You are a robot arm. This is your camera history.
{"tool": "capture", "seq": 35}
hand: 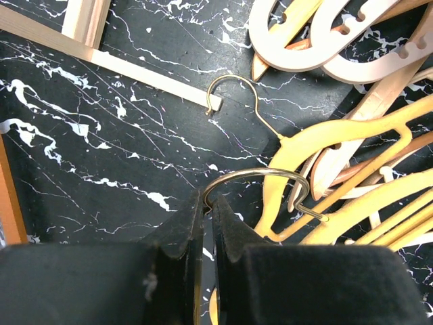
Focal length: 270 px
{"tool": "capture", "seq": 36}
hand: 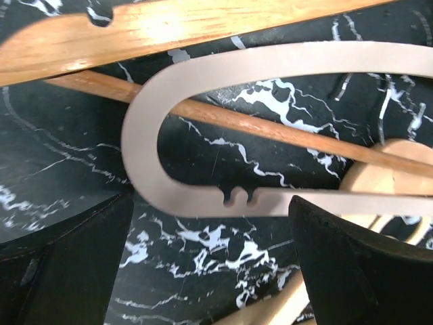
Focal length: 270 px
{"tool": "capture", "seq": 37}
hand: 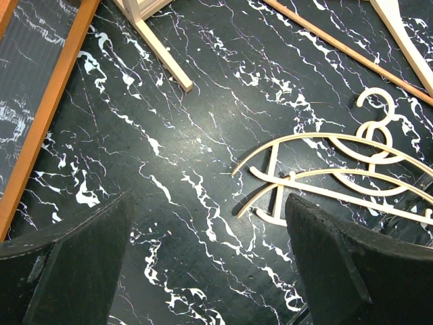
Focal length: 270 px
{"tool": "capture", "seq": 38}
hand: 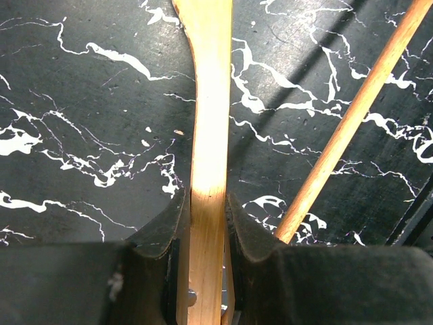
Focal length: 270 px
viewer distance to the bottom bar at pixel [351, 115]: 0.137 m.
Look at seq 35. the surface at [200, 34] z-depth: 0.250 m.
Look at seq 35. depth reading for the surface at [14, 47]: 0.264 m.
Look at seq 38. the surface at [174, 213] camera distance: 0.106 m.
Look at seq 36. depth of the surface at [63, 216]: 0.149 m.
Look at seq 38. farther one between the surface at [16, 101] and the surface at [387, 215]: The surface at [387, 215].
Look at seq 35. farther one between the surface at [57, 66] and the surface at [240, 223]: The surface at [57, 66].
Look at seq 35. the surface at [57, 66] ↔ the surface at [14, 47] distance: 0.046 m.
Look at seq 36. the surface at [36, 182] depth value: 0.137 m.
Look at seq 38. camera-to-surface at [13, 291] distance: 0.031 m.
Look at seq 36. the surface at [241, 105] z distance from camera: 0.155 m.
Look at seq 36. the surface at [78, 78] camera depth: 0.113 m.
